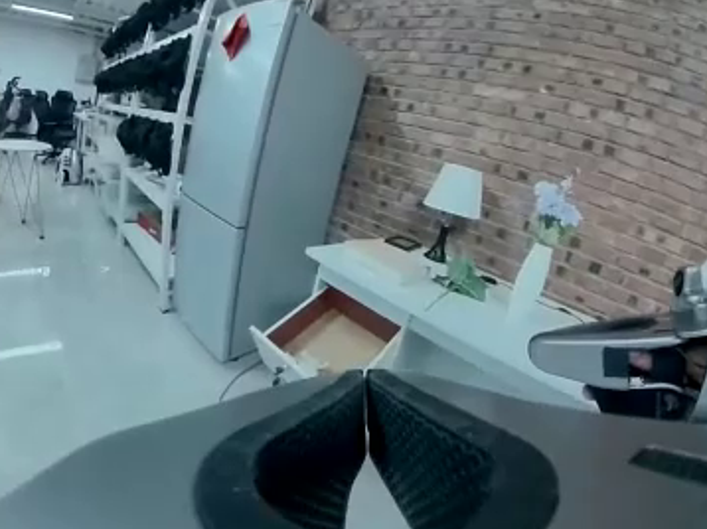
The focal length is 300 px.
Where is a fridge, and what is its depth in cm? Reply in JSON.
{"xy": [277, 107], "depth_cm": 102.2}
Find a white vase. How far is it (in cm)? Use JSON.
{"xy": [536, 267], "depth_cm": 73.8}
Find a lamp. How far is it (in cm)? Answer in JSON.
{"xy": [457, 188], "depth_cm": 101.9}
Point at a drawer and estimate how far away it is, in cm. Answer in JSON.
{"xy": [328, 334], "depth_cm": 92.1}
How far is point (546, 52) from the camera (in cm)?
96.2
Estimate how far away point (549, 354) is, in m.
0.175
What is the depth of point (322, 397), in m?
0.085
